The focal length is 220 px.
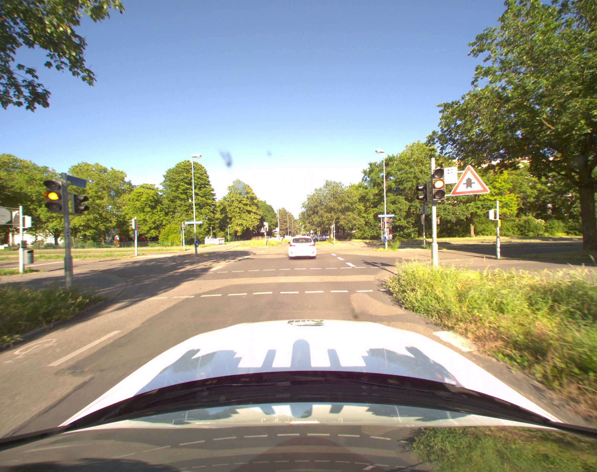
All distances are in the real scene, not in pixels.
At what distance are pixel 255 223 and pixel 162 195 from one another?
25.7 m

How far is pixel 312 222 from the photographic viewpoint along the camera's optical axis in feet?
139

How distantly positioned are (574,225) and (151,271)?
6423cm

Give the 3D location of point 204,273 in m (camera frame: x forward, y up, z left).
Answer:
(9.92, -1.70, 4.36)

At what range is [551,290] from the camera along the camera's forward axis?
3865 millimetres

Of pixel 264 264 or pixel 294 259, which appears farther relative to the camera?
pixel 294 259

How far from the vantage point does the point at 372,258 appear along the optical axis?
1432 cm

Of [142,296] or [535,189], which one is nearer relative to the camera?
[142,296]

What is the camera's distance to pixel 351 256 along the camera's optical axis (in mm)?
15492

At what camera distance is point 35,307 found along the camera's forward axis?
13.8 feet

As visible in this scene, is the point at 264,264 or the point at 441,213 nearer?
the point at 264,264

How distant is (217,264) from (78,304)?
821 centimetres

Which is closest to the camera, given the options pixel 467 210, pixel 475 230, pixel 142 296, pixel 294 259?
pixel 142 296

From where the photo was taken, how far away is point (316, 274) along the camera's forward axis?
8.70m

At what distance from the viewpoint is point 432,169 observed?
6.14 metres

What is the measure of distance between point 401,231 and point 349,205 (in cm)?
1052

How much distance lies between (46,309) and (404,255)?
1709cm

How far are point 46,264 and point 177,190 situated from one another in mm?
38137

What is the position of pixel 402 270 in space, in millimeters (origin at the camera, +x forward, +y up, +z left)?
(5537, -886, -2475)

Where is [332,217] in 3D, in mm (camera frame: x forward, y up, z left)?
(40647, 3065, -5464)

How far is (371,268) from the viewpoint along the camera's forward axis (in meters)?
9.98

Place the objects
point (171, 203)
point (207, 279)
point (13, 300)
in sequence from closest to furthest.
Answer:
point (13, 300) < point (207, 279) < point (171, 203)

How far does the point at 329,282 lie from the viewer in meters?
7.29
